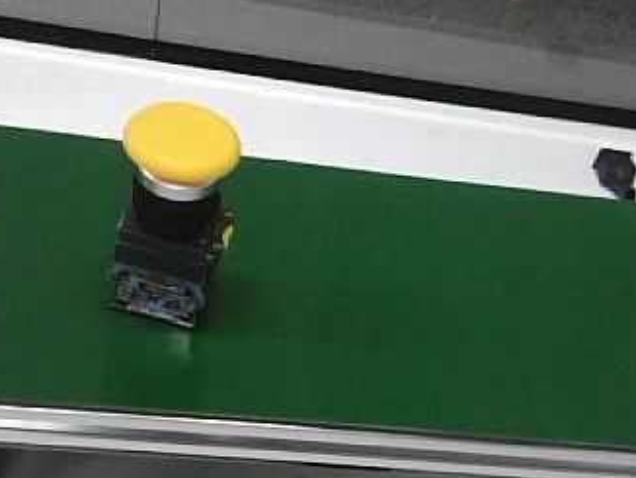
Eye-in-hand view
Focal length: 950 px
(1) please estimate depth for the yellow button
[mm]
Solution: Around 294 mm.
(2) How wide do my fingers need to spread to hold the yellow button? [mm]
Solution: Around 35 mm.
